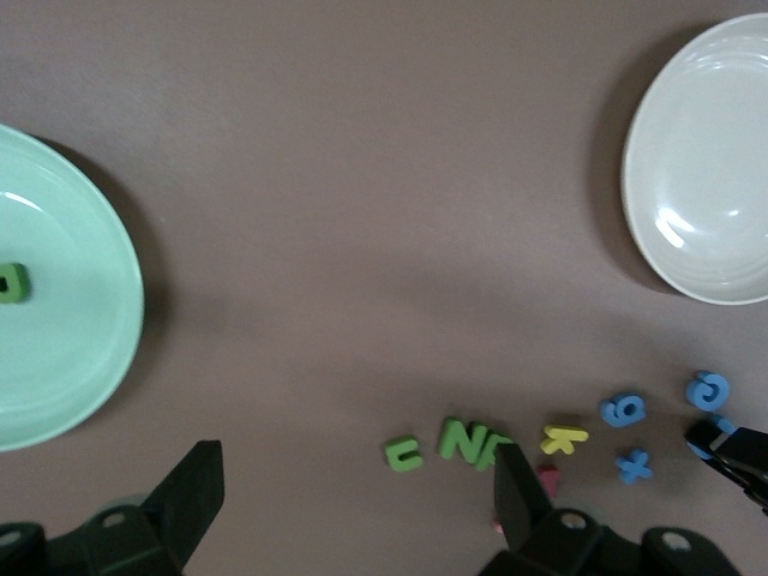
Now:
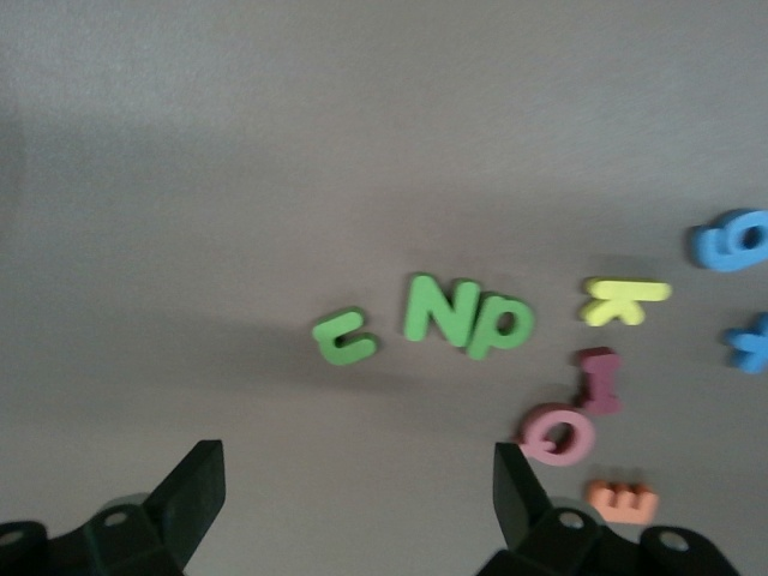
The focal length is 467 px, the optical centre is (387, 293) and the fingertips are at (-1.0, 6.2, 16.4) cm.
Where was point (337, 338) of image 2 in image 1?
[400, 455]
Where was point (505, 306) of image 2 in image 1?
[500, 440]
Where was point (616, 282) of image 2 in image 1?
[560, 429]
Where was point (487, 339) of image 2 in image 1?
[488, 459]
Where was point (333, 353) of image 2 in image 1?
[396, 464]
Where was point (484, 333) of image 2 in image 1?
[486, 455]
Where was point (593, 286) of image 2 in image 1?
[548, 430]
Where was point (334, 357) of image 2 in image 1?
[397, 466]
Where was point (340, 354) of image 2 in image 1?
[401, 465]
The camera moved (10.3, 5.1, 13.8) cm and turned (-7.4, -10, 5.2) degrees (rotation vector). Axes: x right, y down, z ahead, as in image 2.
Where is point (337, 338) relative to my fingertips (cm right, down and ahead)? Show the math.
In image 1: (400, 455)
Lens distortion: small
Corrected for the turn = (400, 455) rotated by (7.4, 10, -5.2) degrees = (493, 387)
Parallax in x = 493 − 337 = 156 px
Pixels from centre = 493 − 387 = 106 px
Depth = (focal length × move right − pixels from centre × move ahead) ÷ parallax = (467 × 10.3 − 106 × 13.8) ÷ 156 = (4810.1 − 1462.8) ÷ 156 = 3347.3 ÷ 156 = 21.5 cm
Right of the camera = (x − centre x) × depth ÷ focal length = (337 − 387) × 21.5 ÷ 467 = -2.3 cm
Down from the camera = (y − centre y) × depth ÷ focal length = (338 − 293) × 21.5 ÷ 467 = 2.1 cm
Offset = (right, down, depth) − fingertips = (-2.3, 2.1, 21.5) − (-1.0, 6.2, 16.4) = (-1.3, -4.1, 5.1) cm
Between the fingers? no
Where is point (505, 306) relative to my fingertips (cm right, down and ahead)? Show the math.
In image 1: (500, 440)
Lens distortion: small
Corrected for the turn = (500, 440) rotated by (7.4, 10, -5.2) degrees = (597, 368)
Parallax in x = 597 − 505 = 92 px
Pixels from centre = 597 − 387 = 210 px
Depth = (focal length × move right − pixels from centre × move ahead) ÷ parallax = (467 × 10.3 − 210 × 13.8) ÷ 92 = (4810.1 − 2898) ÷ 92 = 1912.1 ÷ 92 = 20.8 cm
Right of the camera = (x − centre x) × depth ÷ focal length = (505 − 387) × 20.8 ÷ 467 = 5.3 cm
Down from the camera = (y − centre y) × depth ÷ focal length = (306 − 293) × 20.8 ÷ 467 = 0.6 cm
Offset = (right, down, depth) − fingertips = (5.3, 0.6, 20.8) − (-1.0, 6.2, 16.4) = (6.3, -5.6, 4.4) cm
Between the fingers? no
